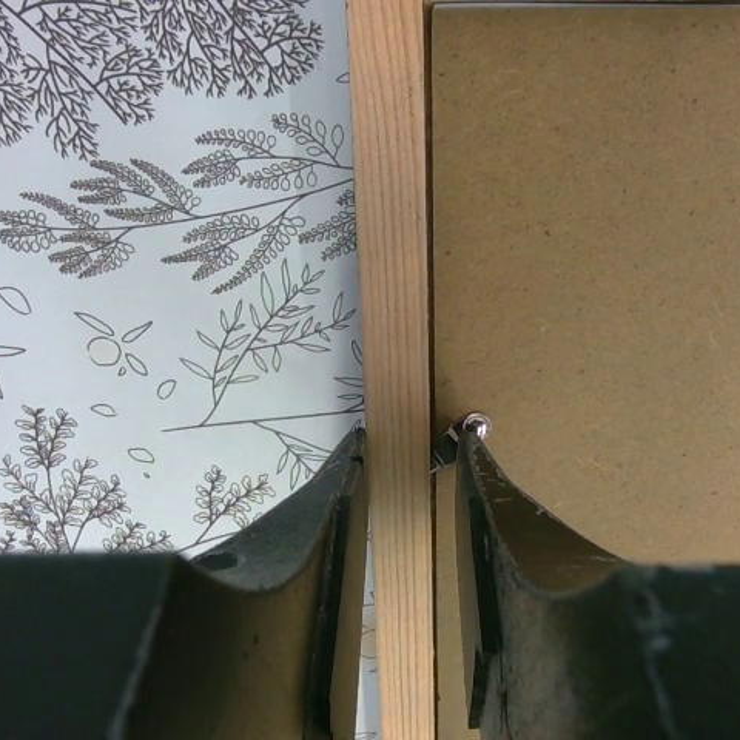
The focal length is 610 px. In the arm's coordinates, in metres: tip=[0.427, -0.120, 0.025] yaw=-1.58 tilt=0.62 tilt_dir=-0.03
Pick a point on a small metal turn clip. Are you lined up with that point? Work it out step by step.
Small metal turn clip: at (478, 423)
Spot straight below the gripper: (412, 451)
Gap right in the image ≈ 0.017 m
Gap up in the image ≈ 0.004 m
Image right, in the arm's axes = (cos(yaw), sin(yaw)) = (cos(-1.58), sin(-1.58)) = (-0.009, -1.000)
Image up, in the arm's axes = (-sin(yaw), cos(yaw)) = (1.000, -0.009)
Move = gap right · image right + gap up · image up = 0.017 · (-0.009, -1.000) + 0.004 · (1.000, -0.009) = (0.004, -0.017) m
New position = tip + move = (0.427, -0.120) + (0.004, -0.017) = (0.431, -0.137) m
Length of the move = √(0.004² + (-0.017)²) = 0.017 m
Lined up (within 0.02 m)? 0.017 < 0.02, so yes
